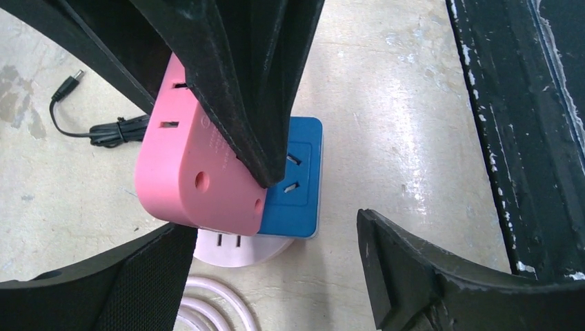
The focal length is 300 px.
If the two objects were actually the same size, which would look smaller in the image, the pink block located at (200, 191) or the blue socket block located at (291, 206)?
the blue socket block
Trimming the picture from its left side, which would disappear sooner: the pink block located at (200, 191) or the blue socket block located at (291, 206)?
the pink block
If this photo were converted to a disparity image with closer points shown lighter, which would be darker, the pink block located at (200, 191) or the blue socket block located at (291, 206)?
the blue socket block
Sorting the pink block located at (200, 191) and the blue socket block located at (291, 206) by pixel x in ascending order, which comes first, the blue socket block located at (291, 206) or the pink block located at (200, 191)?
the pink block
